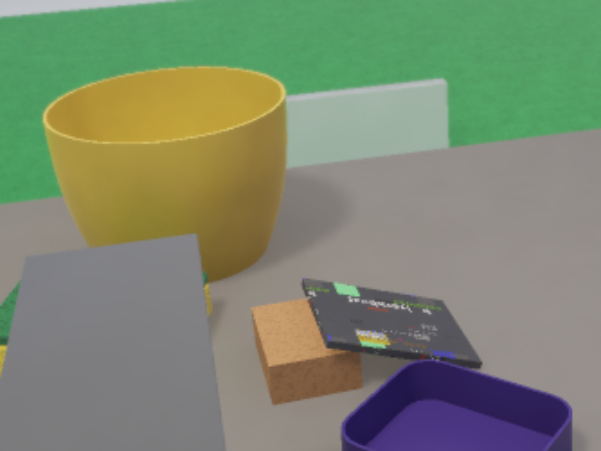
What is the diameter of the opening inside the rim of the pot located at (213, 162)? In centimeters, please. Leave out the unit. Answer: 15.1
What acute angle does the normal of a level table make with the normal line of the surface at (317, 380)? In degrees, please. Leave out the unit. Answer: 90
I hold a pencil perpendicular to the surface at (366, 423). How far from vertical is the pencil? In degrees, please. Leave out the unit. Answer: 90
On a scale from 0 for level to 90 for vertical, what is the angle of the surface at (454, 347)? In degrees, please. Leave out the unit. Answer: 20
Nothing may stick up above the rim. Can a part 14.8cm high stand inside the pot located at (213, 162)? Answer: No.
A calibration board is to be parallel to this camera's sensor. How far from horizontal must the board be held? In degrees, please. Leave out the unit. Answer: 65
